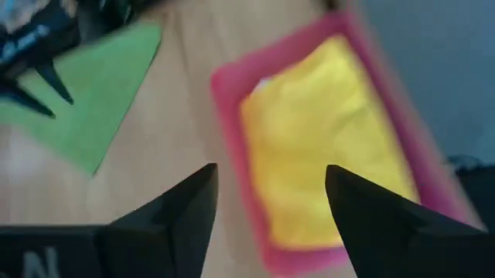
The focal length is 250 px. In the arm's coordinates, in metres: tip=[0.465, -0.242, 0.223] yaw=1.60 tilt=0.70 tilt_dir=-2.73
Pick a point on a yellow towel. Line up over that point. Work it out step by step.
Yellow towel: at (315, 120)
Where the gripper would land: (306, 198)
Error right in the picture ≈ 0.014 m
Error up in the picture ≈ 0.084 m
Picture right, in the arm's axes = (cos(yaw), sin(yaw)) = (cos(1.60), sin(1.60)) = (-0.029, 1.000)
Picture up, in the arm's axes = (-sin(yaw), cos(yaw)) = (-1.000, -0.029)
Move = error right × picture right + error up × picture up = 0.014 × (-0.029, 1.000) + 0.084 × (-1.000, -0.029) = (-0.084, 0.012) m
New position = tip + move = (0.465, -0.242) + (-0.084, 0.012) = (0.381, -0.230) m
Length of the move = √((-0.084)² + 0.012²) = 0.085 m
Lined up before the move (within 0.02 m)? 0.085 ≥ 0.02, so no
